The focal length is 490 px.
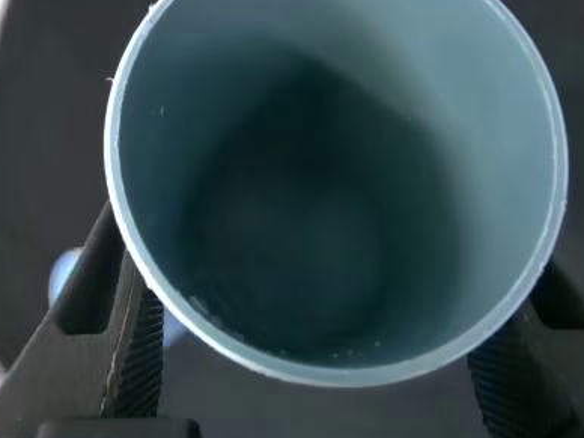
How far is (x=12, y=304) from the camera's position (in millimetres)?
502

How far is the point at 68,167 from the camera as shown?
0.424m

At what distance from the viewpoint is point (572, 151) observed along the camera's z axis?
0.259 metres

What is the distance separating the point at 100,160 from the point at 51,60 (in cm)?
9.9

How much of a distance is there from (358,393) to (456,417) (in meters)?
0.063

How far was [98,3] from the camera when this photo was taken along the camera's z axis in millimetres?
370

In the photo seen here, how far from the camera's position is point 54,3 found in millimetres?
392

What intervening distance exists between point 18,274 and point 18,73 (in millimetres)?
205

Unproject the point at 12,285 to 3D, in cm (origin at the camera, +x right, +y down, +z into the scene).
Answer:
(-29.6, 7.0, 49.6)

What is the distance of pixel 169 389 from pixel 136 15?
310 mm

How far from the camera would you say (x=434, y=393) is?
0.317 m

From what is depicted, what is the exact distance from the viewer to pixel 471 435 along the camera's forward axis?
0.312 m

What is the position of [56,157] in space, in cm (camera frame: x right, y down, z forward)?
(-21.6, -5.7, 42.9)

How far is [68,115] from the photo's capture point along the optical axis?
0.411m

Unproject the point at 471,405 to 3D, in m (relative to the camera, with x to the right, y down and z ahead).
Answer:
(0.110, 0.114, 0.308)

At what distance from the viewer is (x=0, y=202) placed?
1.572 feet

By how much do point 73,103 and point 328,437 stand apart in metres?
0.340
